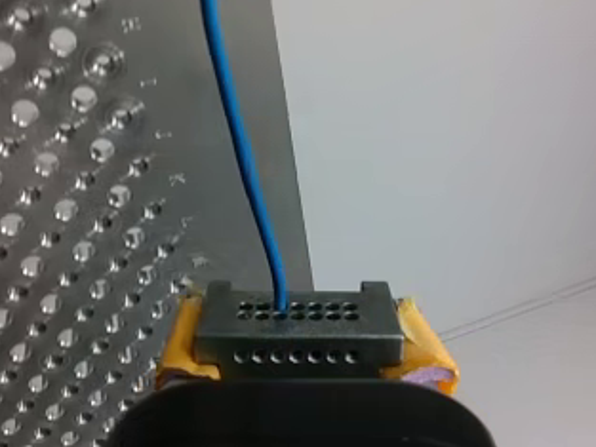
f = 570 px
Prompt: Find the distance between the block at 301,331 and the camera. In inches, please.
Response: 4.4in.

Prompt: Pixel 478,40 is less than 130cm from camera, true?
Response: Yep.

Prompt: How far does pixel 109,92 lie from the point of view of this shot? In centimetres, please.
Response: 20.1cm.

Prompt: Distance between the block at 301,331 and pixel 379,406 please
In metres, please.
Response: 0.034m.

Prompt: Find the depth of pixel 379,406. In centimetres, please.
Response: 7.9cm.

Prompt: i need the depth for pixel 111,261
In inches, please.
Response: 9.2in.

